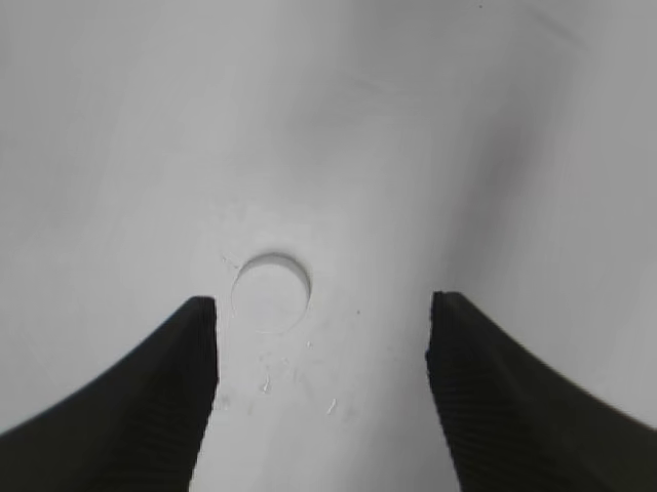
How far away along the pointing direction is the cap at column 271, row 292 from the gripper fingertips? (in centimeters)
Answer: Close to 12.2 centimeters.
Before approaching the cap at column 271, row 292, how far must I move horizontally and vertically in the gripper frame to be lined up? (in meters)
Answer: In the gripper's frame, pointing the fingers straight at the cap at column 271, row 292 calls for a shift of 0.026 meters left and 0.064 meters down.
